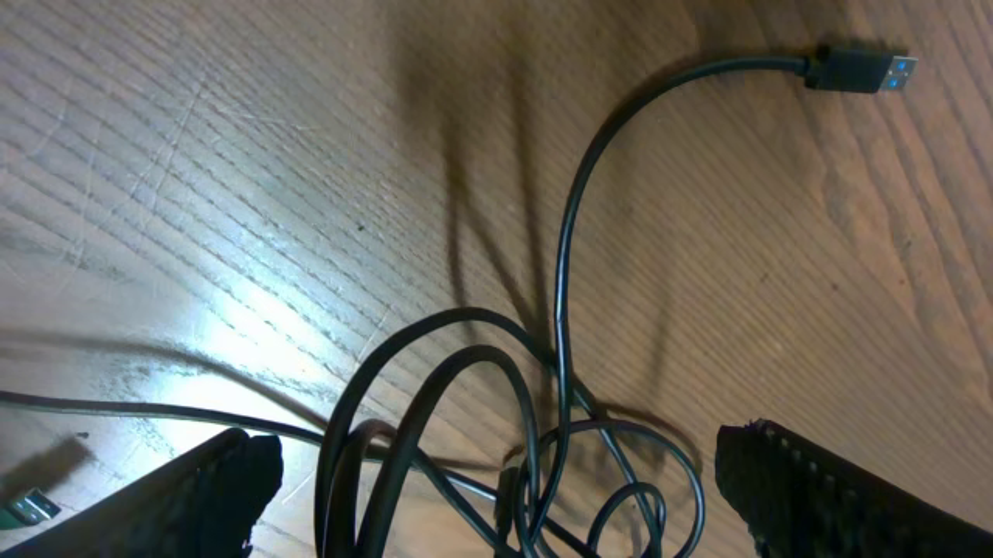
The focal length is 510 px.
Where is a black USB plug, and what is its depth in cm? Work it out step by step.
Position in the image: (854, 70)
Endpoints: (858, 92), (861, 50)
Span in pixels = √((861 − 858)² + (92 − 50)²) = 42 px
Real span ≈ 1.5 cm
Depth = focal length × real span ÷ span in pixels = 510 × 1.5 ÷ 42 = 18.2 cm
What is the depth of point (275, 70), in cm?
15.2
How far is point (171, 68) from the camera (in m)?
0.146
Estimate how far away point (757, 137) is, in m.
0.191
